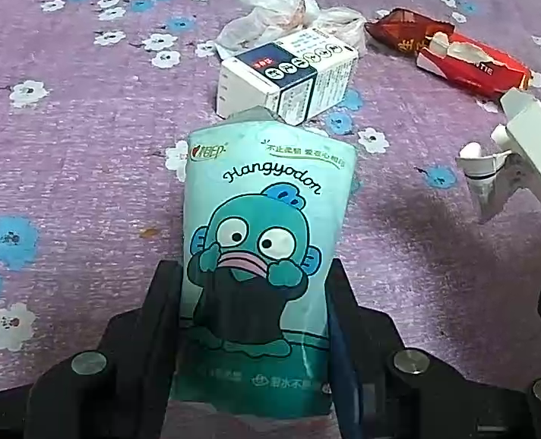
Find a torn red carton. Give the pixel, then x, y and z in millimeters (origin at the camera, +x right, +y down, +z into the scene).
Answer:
(466, 61), at (134, -102, 283)

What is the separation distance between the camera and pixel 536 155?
122mm

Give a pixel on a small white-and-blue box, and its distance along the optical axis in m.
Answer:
(290, 79), 0.222 m

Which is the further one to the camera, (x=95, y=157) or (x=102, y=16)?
(x=102, y=16)

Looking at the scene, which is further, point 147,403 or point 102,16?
point 102,16

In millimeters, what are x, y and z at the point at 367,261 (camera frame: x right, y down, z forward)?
(42, 19, 201)

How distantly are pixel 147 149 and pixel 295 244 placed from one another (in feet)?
0.463

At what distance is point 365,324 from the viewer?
9.5 cm

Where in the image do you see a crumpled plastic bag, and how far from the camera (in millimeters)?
[285,12], 260 millimeters

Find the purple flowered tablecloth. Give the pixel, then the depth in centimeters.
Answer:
(72, 102), 23.8 centimeters

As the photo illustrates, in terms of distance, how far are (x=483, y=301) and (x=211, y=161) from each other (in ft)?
0.474

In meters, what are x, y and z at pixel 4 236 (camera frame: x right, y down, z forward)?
(-0.113, 0.011, 0.177)

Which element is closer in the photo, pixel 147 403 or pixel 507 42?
pixel 147 403

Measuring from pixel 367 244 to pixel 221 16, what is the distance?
0.215 meters

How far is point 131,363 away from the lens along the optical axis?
82mm

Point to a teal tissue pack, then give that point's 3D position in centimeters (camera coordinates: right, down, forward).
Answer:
(264,248), at (-0.1, 0.7, 10.6)

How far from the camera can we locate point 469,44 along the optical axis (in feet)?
0.900

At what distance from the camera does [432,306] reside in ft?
0.624

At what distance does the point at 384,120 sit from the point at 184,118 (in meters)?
0.118

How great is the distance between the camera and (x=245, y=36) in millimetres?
263

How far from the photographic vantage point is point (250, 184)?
0.112 meters

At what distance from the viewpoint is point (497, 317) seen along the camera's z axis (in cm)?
18.9
